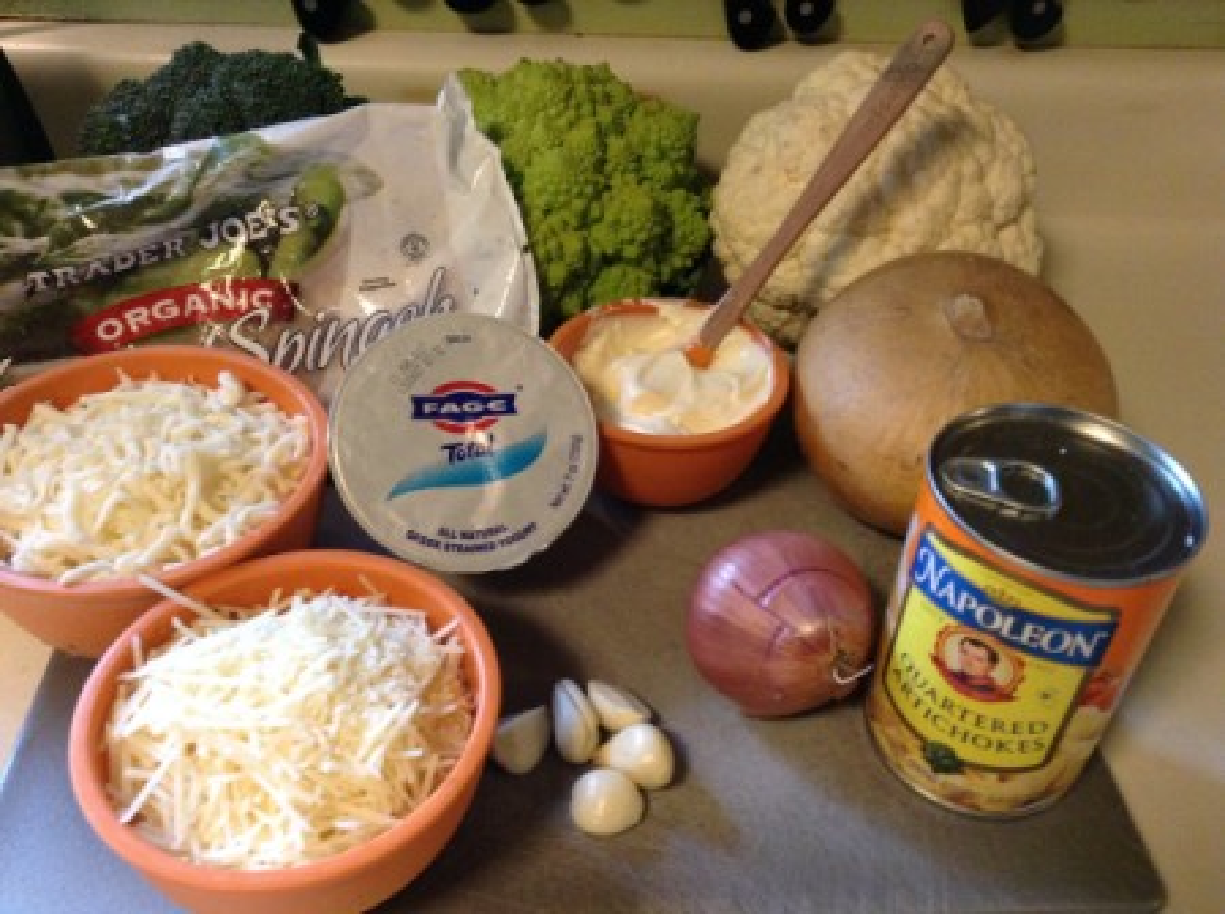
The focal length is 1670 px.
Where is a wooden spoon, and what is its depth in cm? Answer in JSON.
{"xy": [831, 175], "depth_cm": 59.1}
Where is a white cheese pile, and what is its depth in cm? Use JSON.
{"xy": [287, 730], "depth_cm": 47.5}
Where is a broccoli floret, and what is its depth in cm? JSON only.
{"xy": [210, 99], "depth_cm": 62.7}
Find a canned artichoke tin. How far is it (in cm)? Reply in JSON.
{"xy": [1024, 599], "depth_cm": 46.2}
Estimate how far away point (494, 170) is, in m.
0.623
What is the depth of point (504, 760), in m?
0.521
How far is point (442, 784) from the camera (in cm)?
47.3
